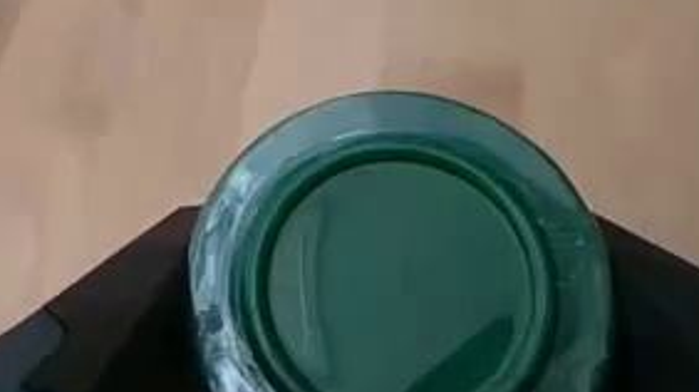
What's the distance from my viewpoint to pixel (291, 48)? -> Approximately 287mm.
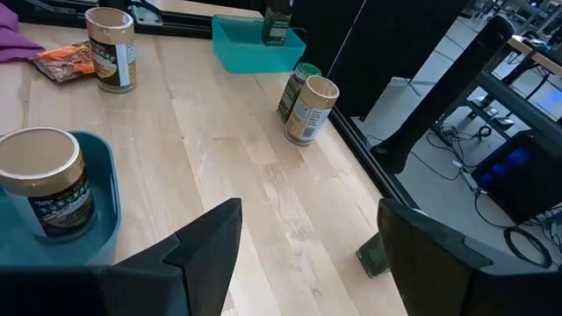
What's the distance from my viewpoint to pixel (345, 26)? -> Approximately 1498mm.
